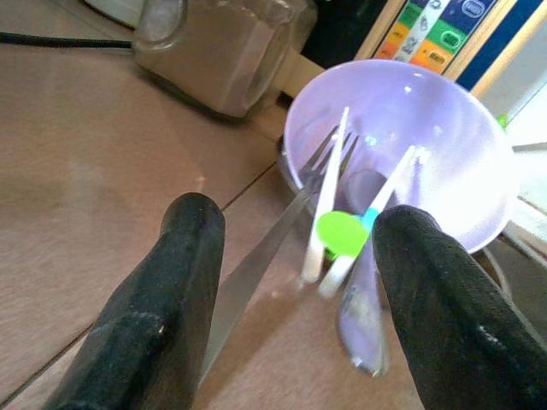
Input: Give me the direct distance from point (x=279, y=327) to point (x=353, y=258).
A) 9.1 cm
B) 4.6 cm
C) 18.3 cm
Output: B) 4.6 cm
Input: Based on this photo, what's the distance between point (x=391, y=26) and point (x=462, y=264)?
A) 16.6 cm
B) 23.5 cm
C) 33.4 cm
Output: C) 33.4 cm
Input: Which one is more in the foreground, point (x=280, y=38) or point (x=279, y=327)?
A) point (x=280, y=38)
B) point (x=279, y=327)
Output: B) point (x=279, y=327)
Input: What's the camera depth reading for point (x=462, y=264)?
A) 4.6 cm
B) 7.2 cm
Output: B) 7.2 cm
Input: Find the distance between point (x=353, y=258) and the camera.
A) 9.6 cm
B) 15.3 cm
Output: B) 15.3 cm
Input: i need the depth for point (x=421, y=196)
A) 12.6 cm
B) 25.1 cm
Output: B) 25.1 cm
